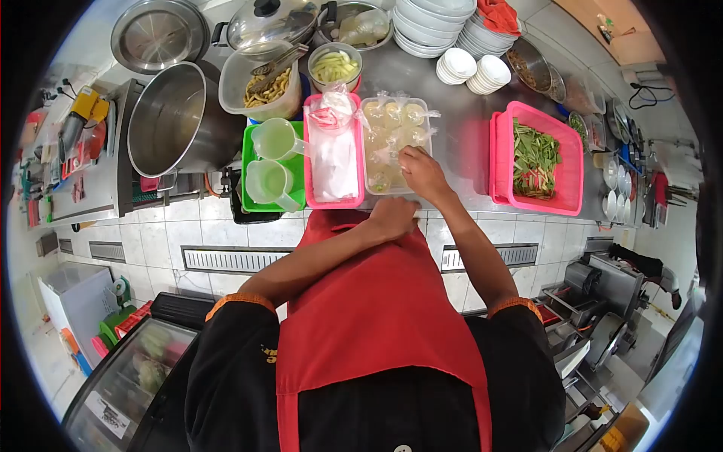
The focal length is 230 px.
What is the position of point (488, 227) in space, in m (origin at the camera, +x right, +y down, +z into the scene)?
(0.953, -0.062, 1.575)

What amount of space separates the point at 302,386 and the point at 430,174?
1.354 feet

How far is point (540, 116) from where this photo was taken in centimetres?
46.3

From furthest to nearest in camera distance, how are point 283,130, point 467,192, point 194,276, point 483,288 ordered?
1. point 194,276
2. point 467,192
3. point 283,130
4. point 483,288

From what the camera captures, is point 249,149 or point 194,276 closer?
point 249,149

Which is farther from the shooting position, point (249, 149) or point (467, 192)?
point (467, 192)

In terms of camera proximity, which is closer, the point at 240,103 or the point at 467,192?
the point at 240,103

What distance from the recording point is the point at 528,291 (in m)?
1.78

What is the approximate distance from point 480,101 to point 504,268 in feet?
1.70

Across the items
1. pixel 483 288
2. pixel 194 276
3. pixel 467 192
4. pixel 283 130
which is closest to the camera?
pixel 483 288

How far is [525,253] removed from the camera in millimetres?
1709

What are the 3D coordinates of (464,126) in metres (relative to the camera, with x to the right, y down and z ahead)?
(0.303, -0.323, 0.583)

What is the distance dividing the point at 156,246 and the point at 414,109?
88.51 inches

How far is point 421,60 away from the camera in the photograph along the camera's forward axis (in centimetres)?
53.6

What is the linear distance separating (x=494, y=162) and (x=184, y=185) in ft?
5.43

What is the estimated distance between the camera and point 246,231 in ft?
4.83

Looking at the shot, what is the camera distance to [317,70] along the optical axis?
44.6cm

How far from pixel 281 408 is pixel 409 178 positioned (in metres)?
0.44

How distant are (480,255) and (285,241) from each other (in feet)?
4.45

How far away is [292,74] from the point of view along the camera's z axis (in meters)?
0.34

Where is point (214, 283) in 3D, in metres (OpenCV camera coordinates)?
(-1.186, 0.387, 1.550)

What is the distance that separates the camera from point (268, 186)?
0.56 meters

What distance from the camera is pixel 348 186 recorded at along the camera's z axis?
57.7 centimetres
